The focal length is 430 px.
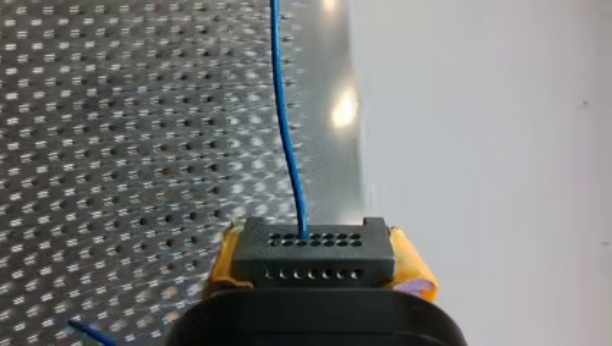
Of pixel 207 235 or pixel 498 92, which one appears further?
pixel 498 92

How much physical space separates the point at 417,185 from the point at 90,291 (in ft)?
0.97

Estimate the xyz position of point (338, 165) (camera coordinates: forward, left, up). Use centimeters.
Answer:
(38.9, -2.7, 1.8)

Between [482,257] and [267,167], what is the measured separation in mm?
222

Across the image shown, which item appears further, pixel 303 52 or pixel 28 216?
pixel 303 52

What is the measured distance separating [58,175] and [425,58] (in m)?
0.34

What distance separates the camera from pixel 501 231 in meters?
0.42

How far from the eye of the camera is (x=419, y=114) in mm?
412

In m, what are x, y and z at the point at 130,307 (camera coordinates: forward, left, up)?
(0.349, 0.142, -0.098)

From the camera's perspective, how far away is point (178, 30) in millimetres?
376

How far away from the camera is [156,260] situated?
0.36 m

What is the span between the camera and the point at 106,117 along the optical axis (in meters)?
0.36

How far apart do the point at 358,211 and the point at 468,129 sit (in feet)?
0.45

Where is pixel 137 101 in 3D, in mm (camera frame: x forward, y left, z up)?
(365, 142, 70)

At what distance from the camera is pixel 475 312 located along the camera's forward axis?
0.41 m

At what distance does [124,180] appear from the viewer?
0.36 metres

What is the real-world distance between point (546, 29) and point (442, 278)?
275 millimetres

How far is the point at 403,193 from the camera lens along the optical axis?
40.4 centimetres

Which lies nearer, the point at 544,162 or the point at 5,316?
the point at 5,316

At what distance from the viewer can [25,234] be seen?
0.34 m

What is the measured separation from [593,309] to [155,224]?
1.395 ft
